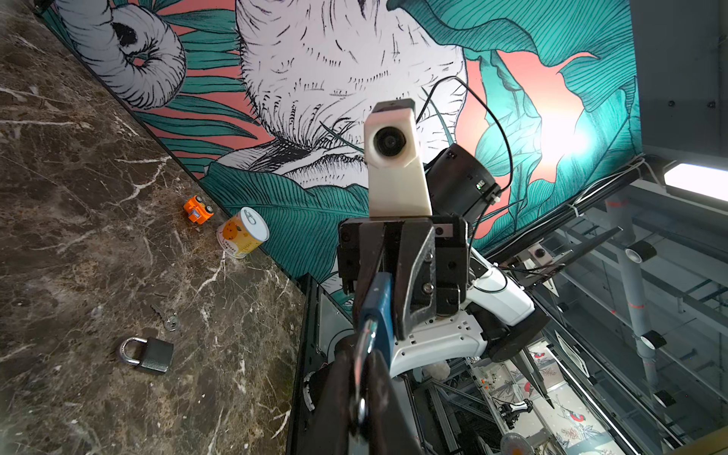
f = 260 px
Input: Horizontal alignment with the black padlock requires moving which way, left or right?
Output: left
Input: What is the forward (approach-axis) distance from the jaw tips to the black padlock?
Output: roughly 12.3 centimetres
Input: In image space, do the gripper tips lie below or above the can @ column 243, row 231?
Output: below
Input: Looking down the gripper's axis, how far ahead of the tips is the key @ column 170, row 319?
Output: roughly 17.9 centimetres
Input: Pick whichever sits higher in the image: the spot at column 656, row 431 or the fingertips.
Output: the fingertips
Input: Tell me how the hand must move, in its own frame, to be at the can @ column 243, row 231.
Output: left by 20.4 centimetres, down by 14.4 centimetres, forward by 35.8 centimetres
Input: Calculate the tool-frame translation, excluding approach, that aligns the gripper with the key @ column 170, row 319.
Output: left by 23.4 centimetres, down by 16.6 centimetres
